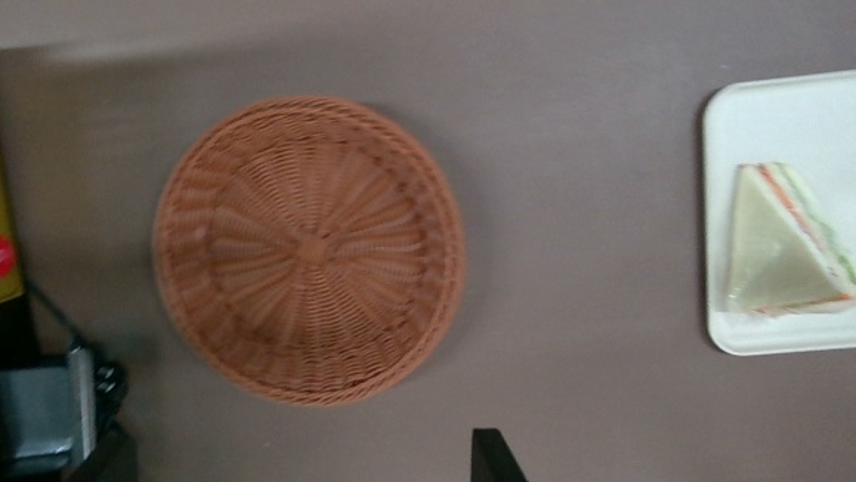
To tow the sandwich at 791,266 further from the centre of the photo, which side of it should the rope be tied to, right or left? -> right
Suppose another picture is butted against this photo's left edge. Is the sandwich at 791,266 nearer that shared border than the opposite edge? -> no
